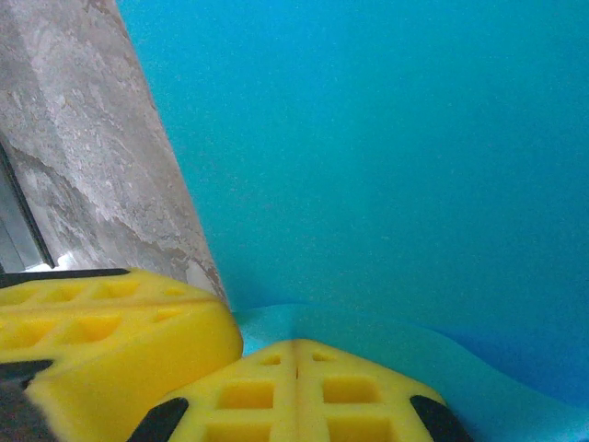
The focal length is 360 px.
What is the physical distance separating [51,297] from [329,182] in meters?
0.074

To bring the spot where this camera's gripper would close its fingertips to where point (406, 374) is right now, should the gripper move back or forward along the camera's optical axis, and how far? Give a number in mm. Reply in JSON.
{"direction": "back", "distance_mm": 24}

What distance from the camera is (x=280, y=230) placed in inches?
3.07

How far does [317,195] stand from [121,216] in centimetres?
11.9

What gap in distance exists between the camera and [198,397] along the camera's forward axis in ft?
0.210

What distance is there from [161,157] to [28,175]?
22.7cm

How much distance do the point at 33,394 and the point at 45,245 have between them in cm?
34.8

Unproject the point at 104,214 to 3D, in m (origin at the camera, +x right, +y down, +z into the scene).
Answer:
(-0.091, -0.004, 0.171)

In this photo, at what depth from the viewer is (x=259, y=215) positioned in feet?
0.265

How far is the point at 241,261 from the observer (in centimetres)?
9.5

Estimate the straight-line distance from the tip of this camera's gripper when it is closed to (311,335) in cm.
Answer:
1.1

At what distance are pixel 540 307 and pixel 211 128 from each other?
2.76 inches

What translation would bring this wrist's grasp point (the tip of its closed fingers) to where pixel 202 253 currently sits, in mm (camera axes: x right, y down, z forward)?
(-31, -25, 20)

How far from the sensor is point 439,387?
64mm

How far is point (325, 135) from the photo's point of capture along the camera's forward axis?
6.0 centimetres

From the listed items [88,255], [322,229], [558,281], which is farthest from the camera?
[88,255]

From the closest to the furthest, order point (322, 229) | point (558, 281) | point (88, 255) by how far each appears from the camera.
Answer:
1. point (558, 281)
2. point (322, 229)
3. point (88, 255)

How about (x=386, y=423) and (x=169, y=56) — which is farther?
(x=169, y=56)

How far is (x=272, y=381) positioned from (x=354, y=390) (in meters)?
0.017

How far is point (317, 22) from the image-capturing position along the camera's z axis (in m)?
0.054

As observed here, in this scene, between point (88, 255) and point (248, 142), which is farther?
point (88, 255)

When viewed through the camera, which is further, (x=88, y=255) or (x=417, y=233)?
(x=88, y=255)

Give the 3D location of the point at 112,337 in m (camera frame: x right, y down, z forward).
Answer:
(-0.036, 0.023, 0.070)

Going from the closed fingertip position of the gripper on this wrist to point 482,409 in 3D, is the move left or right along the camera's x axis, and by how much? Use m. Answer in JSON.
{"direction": "right", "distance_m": 0.030}

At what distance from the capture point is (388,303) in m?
0.064

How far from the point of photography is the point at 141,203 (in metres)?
0.133

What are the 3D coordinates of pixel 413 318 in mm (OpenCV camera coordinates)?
(20, 17, 61)
